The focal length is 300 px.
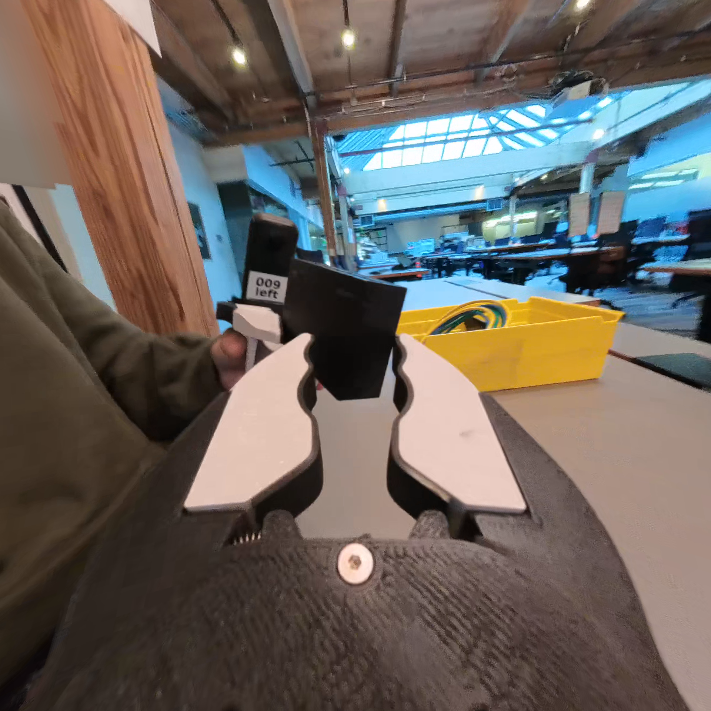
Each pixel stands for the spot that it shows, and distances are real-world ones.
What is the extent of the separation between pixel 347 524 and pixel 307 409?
0.202 m

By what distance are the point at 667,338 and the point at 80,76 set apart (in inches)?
51.34

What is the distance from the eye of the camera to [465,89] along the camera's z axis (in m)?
4.394

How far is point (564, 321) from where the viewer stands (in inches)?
16.24

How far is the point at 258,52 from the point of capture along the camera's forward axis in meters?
3.565

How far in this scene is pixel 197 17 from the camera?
10.027 ft

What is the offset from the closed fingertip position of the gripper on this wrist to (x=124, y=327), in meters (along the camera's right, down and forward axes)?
(-0.299, -0.028, 0.242)

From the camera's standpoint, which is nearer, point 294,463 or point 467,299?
point 294,463

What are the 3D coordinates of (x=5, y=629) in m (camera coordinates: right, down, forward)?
(-0.205, 0.161, 0.175)

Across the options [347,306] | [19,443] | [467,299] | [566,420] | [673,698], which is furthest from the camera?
[467,299]

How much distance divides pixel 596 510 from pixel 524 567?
267 millimetres

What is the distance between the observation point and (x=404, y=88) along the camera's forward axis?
14.493ft

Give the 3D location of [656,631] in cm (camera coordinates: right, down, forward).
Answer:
(16.6, 15.3, 16.5)

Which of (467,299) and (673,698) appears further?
(467,299)

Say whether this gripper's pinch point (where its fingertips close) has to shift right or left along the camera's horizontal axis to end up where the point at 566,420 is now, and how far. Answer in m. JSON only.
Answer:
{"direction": "right", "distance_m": 0.257}

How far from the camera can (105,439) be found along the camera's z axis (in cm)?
26.6

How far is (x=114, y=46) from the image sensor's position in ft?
2.090

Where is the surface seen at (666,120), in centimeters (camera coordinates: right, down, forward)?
(500.0, -377.5, 479.2)

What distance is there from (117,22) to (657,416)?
1.218 m

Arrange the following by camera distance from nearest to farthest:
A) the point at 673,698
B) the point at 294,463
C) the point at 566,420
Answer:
1. the point at 673,698
2. the point at 294,463
3. the point at 566,420

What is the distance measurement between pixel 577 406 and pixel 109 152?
40.00 inches

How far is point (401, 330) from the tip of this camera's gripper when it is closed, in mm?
483

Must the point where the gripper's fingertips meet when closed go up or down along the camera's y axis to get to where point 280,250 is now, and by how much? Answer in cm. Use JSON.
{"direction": "up", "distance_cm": 9.5}

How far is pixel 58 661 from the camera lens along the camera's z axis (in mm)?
43

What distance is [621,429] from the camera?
1.102 ft

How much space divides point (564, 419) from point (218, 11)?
15.572ft

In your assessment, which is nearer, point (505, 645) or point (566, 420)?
point (505, 645)
